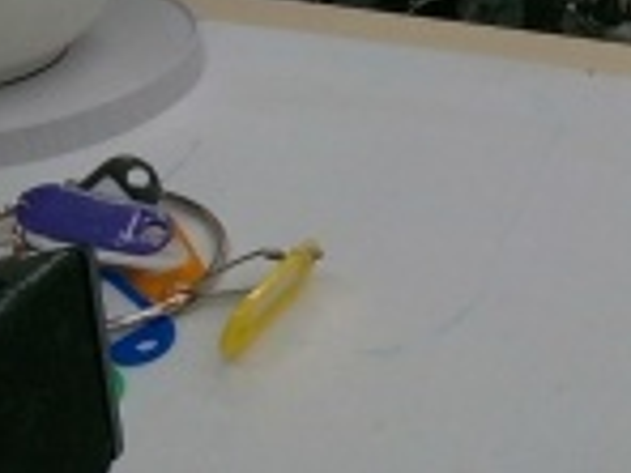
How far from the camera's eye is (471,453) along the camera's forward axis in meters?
0.229

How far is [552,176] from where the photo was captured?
32.9 centimetres

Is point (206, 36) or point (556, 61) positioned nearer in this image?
point (556, 61)

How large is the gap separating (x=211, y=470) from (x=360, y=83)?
0.216 m

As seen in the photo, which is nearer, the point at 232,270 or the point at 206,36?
the point at 232,270

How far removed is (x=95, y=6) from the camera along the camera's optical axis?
0.401 metres

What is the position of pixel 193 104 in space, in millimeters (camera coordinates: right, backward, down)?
(-49, -403, -56)

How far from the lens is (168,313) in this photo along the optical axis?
0.284 meters

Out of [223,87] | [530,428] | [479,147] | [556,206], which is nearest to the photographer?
[530,428]

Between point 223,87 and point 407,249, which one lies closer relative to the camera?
point 407,249

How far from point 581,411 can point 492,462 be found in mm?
30

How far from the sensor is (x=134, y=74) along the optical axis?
397mm

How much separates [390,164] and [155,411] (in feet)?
0.451

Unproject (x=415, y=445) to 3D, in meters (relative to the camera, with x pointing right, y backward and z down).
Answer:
(0.026, -0.234, 0.053)

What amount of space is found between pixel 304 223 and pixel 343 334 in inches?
2.37

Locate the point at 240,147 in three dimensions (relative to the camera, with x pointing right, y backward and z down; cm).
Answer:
(-2.7, -36.9, -3.5)

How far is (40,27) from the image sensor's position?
376mm

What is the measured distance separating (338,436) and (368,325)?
0.142 feet

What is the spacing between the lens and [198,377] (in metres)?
0.264

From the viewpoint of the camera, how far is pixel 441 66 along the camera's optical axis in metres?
0.412

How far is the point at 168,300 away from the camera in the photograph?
285 millimetres

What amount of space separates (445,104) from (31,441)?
1.060ft

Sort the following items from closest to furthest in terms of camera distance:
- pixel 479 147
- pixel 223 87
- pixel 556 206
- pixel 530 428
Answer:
pixel 530 428 → pixel 556 206 → pixel 479 147 → pixel 223 87
